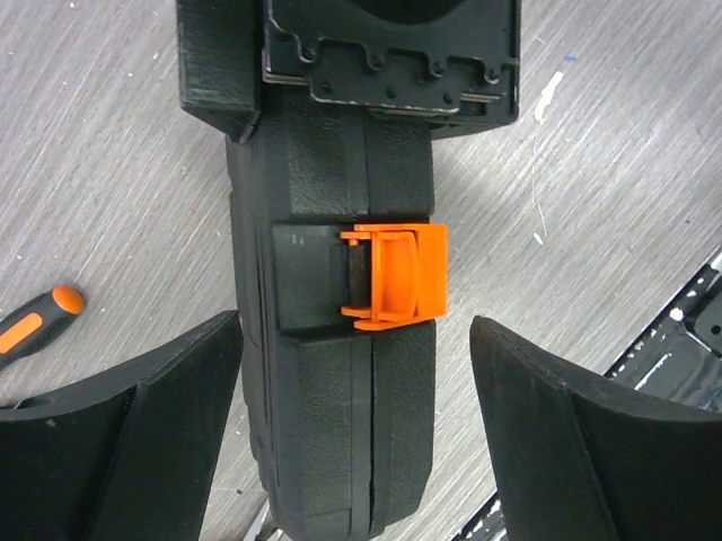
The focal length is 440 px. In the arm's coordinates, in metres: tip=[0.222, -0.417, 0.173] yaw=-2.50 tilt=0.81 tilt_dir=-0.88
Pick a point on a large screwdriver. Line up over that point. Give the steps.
Large screwdriver: pixel (41, 320)
Spot straight below the gripper: (355, 319)
Gap right in the picture ≈ -0.215 m
Gap up in the picture ≈ -0.028 m
Picture right, in the arm's axes = (cos(yaw), sin(yaw)) = (cos(-2.50), sin(-2.50)) = (-0.801, -0.598)
Picture up, in the arm's axes = (-sin(yaw), cos(yaw)) = (0.598, -0.801)
Move = gap right * picture right + gap up * picture up = -0.215 * (-0.801, -0.598) + (-0.028) * (0.598, -0.801) = (0.155, 0.151) m
Goal = tip + move = (0.222, -0.417) + (0.155, 0.151) = (0.377, -0.266) m
Distance to move = sqrt(0.155^2 + 0.151^2) = 0.216 m
Lined up already (within 0.02 m)? 0.216 >= 0.02, so no
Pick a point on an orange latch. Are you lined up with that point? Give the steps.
Orange latch: pixel (410, 253)
Spot straight below the gripper: (355, 319)
Gap right in the picture ≈ 0.019 m
Gap up in the picture ≈ 0.023 m
Picture right, in the arm's axes = (cos(yaw), sin(yaw)) = (cos(-2.50), sin(-2.50)) = (-0.801, -0.598)
Picture up, in the arm's axes = (-sin(yaw), cos(yaw)) = (0.598, -0.801)
Move = gap right * picture right + gap up * picture up = 0.019 * (-0.801, -0.598) + 0.023 * (0.598, -0.801) = (-0.001, -0.030) m
Goal = tip + move = (0.222, -0.417) + (-0.001, -0.030) = (0.221, -0.447) m
Distance to move = sqrt((-0.001)^2 + (-0.030)^2) = 0.030 m
Lined up (within 0.02 m)? 0.030 >= 0.02, so no
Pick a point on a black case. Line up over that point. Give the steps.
Black case: pixel (340, 397)
Spot straight below the gripper: (355, 319)
Gap right in the picture ≈ -0.006 m
Gap up in the picture ≈ -0.029 m
Picture right, in the arm's axes = (cos(yaw), sin(yaw)) = (cos(-2.50), sin(-2.50)) = (-0.801, -0.598)
Picture up, in the arm's axes = (-sin(yaw), cos(yaw)) = (0.598, -0.801)
Move = gap right * picture right + gap up * picture up = -0.006 * (-0.801, -0.598) + (-0.029) * (0.598, -0.801) = (-0.013, 0.027) m
Goal = tip + move = (0.222, -0.417) + (-0.013, 0.027) = (0.209, -0.390) m
Distance to move = sqrt((-0.013)^2 + 0.027^2) = 0.030 m
Lined up already (within 0.02 m)? 0.030 >= 0.02, so no
